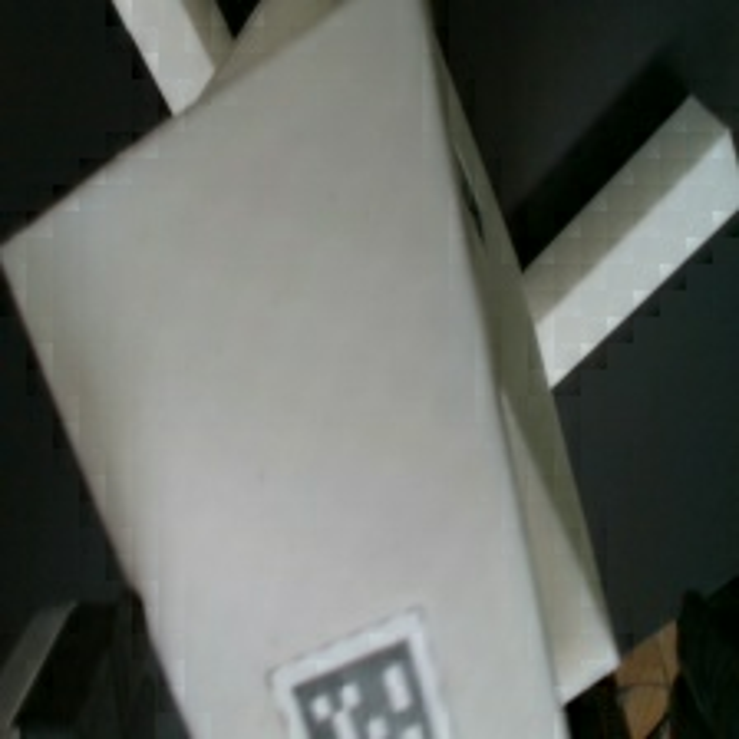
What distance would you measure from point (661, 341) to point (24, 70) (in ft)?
0.997

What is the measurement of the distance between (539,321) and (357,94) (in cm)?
16.5

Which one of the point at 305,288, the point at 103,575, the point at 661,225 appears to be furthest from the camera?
the point at 103,575

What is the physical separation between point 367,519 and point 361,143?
36 millimetres

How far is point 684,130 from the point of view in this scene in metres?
0.220

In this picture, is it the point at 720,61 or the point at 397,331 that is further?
the point at 720,61

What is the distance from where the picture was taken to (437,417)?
0.086 meters

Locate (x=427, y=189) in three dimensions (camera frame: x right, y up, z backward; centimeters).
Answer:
(0.8, 1.5, -7.9)

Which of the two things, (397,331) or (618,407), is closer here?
(397,331)

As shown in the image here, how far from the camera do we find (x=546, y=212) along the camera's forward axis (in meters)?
0.242

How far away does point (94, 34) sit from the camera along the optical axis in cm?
22.1

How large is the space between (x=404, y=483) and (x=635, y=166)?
0.616 ft

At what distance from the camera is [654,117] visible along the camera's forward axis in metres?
0.229

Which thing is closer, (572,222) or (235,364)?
(235,364)

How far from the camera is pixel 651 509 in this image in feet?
0.954

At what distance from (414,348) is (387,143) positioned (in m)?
0.019

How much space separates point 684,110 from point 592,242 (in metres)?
0.052

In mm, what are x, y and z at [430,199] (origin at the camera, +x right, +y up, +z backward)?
(9, 14, -80)

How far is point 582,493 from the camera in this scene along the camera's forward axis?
0.288 m

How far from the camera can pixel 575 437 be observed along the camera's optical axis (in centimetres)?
27.8

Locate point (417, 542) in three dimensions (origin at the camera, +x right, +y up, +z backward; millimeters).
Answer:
(7, -18, -91)

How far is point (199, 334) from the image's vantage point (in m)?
0.086

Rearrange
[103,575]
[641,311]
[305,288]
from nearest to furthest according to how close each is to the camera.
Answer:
[305,288] → [641,311] → [103,575]
